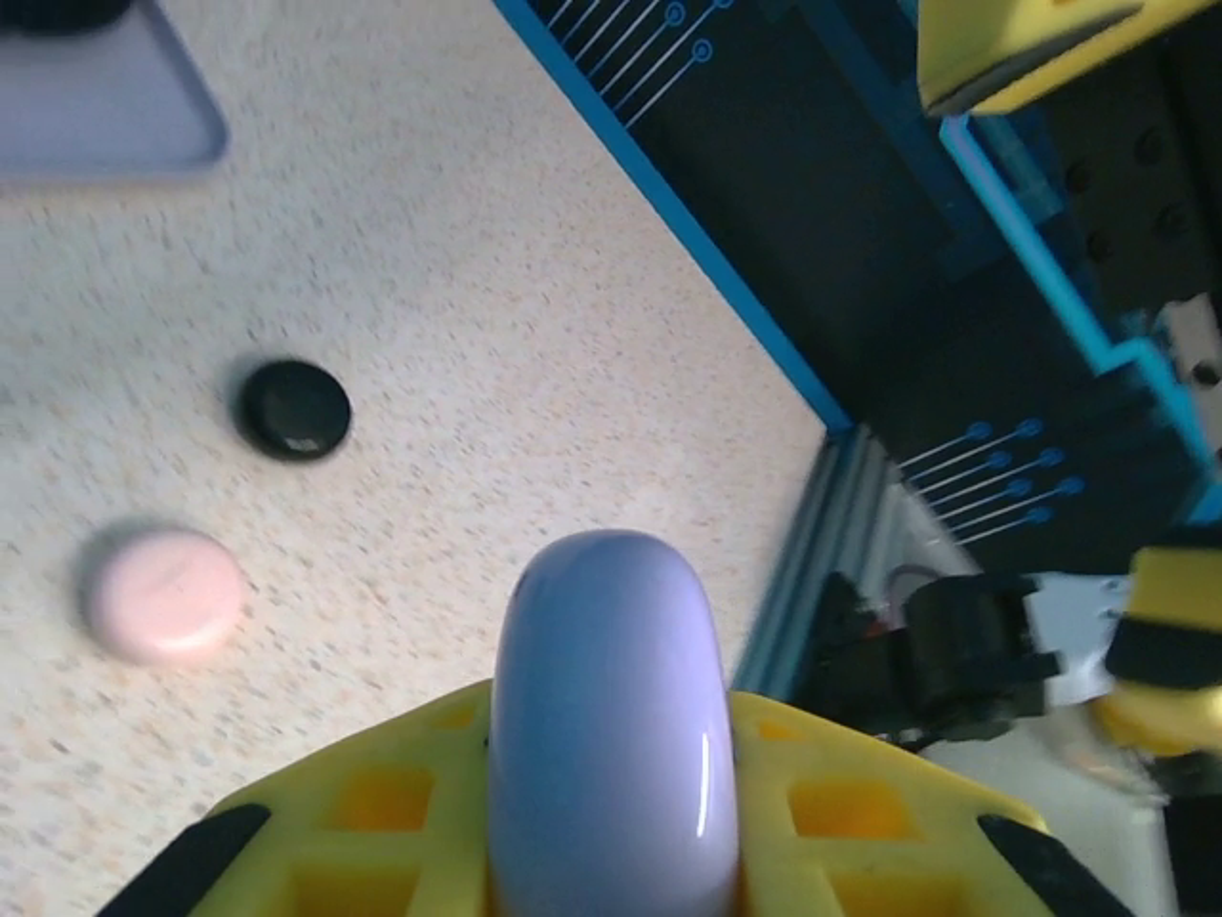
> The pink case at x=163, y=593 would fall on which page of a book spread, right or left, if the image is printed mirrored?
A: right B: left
A
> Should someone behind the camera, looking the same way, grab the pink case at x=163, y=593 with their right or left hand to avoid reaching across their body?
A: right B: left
B
